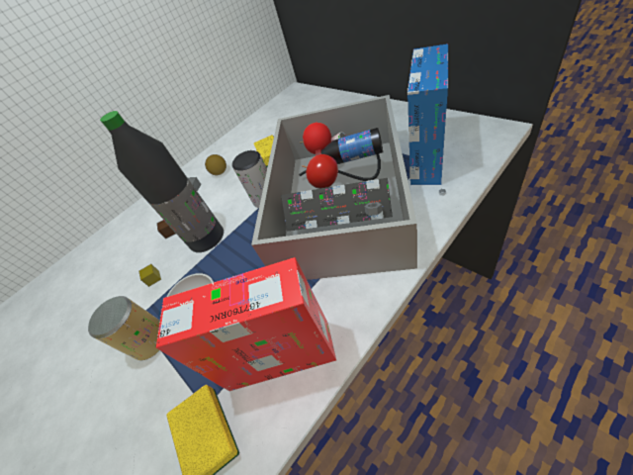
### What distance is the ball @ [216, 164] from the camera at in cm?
84.8

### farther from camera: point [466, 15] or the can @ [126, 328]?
point [466, 15]

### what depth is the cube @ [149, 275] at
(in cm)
66.9

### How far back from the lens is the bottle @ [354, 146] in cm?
64.1

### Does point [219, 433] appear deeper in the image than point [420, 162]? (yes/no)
No

